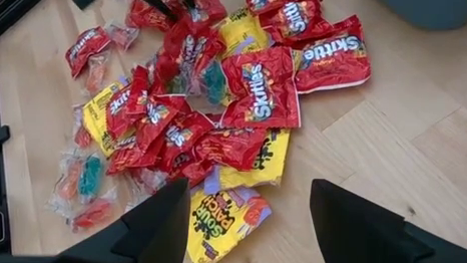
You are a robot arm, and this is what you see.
Looking through the wrist camera, the vertical separation between the gripper's forward line and the yellow packet near (232, 211) is 10.3 centimetres down.
Right now, the red packet near (335, 68) is 22.0 centimetres from the gripper tips.
Relative to the jaws, the side-to-side position of the yellow packet near (232, 211) is 0.2 centimetres to the left.
The approach depth from the fingertips to the yellow packet near (232, 211) is about 14.0 centimetres.
